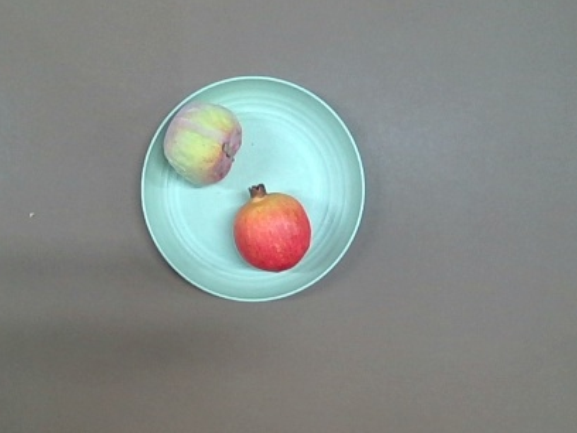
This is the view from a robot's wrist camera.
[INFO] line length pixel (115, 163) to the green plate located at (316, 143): 209 mm.
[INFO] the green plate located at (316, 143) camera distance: 571 mm.
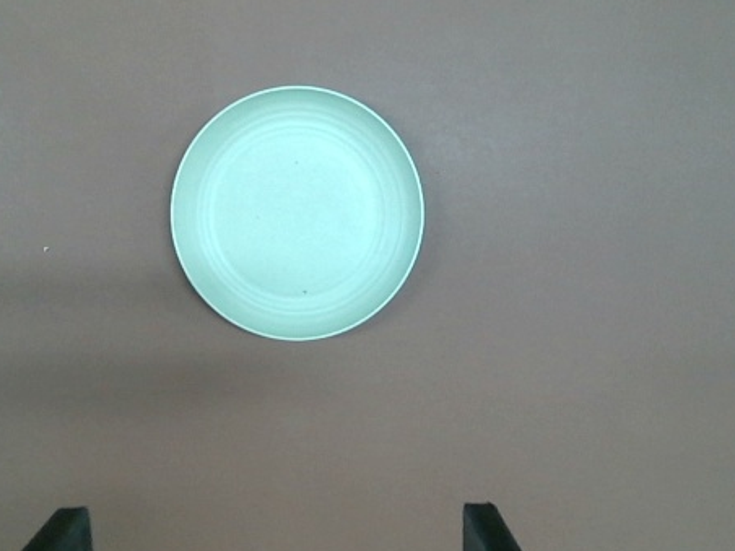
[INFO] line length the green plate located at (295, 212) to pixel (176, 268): 122 mm.
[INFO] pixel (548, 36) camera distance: 582 mm.
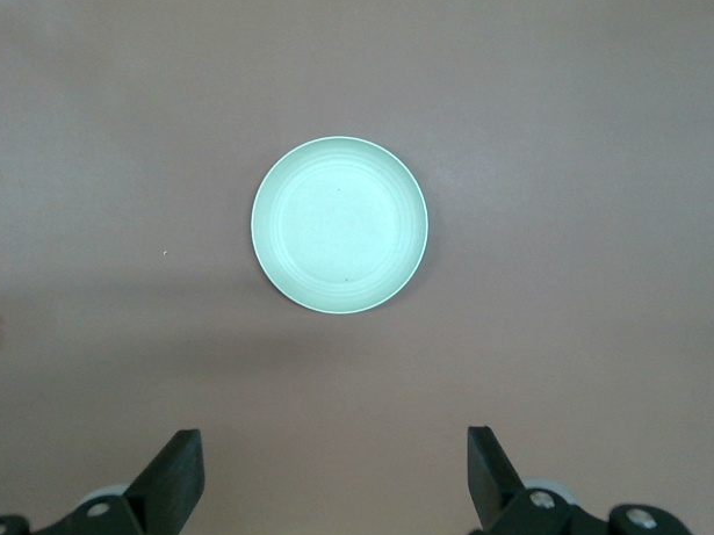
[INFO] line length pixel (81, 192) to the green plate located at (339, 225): 338 mm.
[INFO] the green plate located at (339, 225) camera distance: 590 mm.
